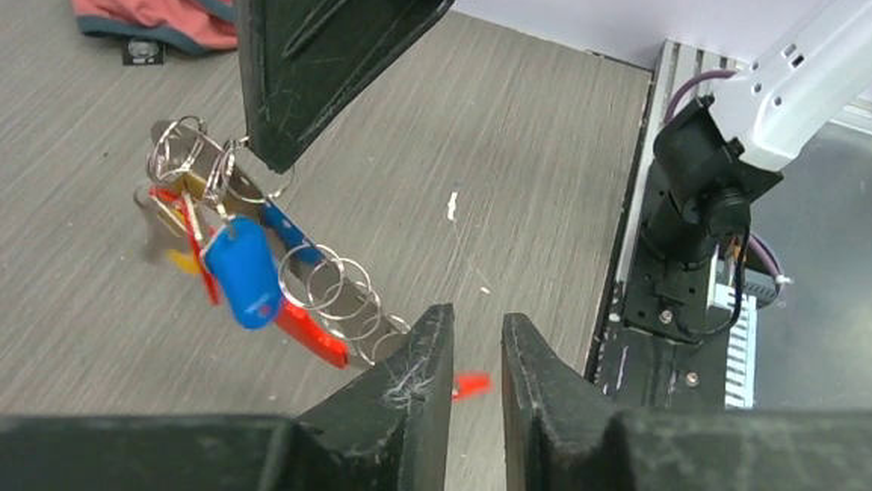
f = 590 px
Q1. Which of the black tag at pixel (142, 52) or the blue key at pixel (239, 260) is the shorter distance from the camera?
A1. the blue key

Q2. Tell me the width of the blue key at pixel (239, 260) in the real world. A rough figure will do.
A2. 2 cm

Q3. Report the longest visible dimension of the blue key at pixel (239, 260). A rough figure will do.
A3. 4 cm

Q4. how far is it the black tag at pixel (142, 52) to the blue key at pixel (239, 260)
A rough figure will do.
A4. 51 cm

